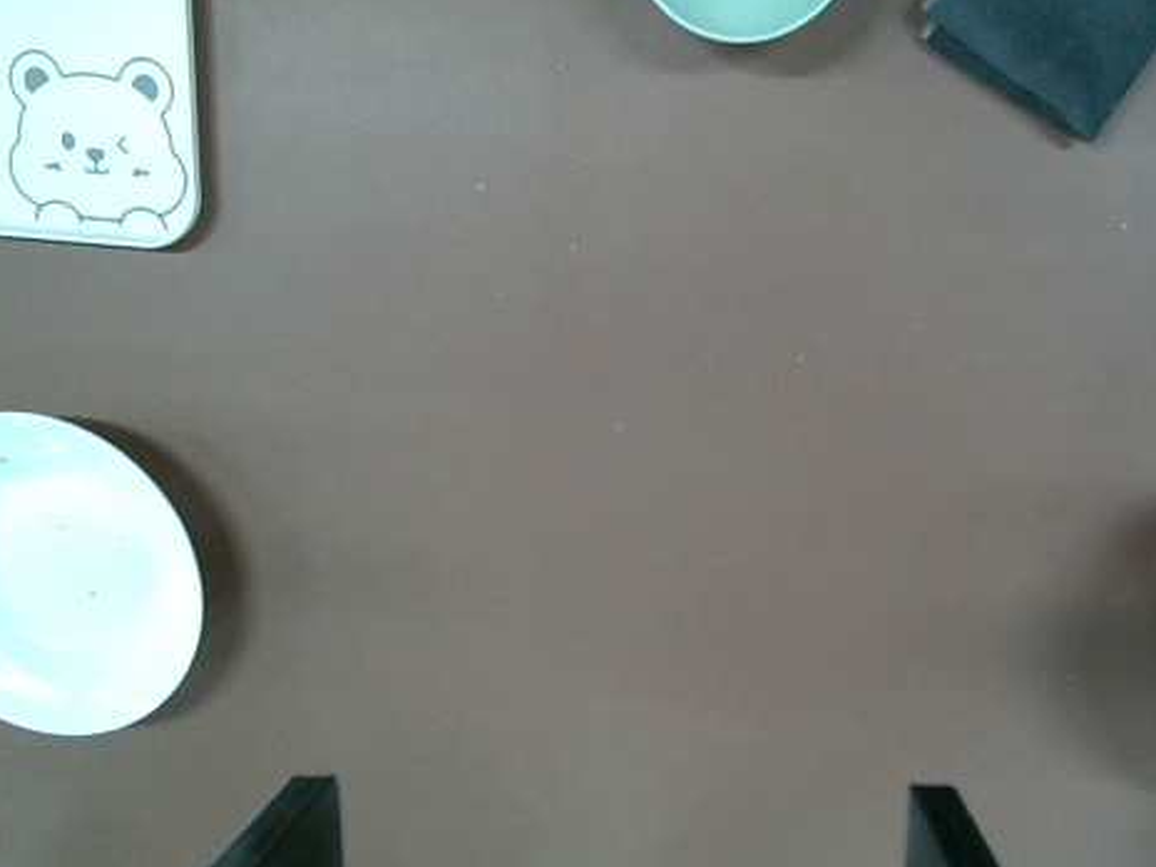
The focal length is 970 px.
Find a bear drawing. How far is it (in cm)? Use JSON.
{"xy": [95, 147], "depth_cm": 58.7}
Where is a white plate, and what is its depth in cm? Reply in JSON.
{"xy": [45, 562], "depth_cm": 65.1}
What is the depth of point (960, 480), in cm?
58.5
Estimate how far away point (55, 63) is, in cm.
57.8
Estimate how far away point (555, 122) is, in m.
0.560
